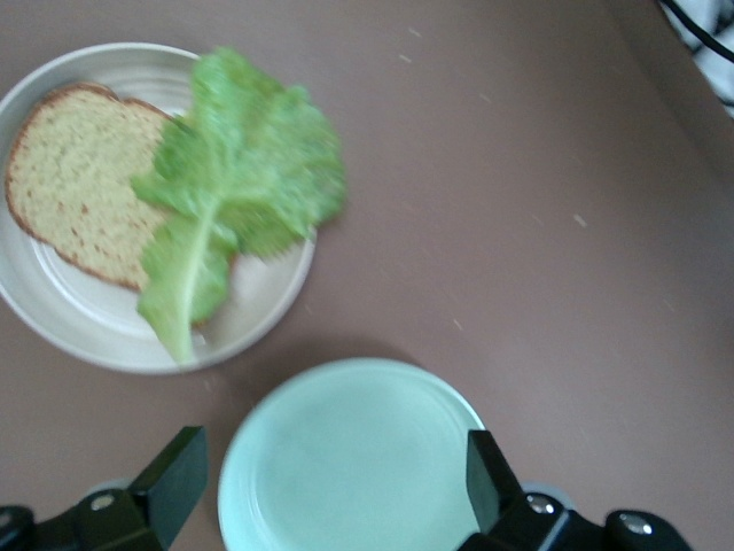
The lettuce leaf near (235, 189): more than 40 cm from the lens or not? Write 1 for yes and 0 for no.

0

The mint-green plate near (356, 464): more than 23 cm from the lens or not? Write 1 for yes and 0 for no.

1

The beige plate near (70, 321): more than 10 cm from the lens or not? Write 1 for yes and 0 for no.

1

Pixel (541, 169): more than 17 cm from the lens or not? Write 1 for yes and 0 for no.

1

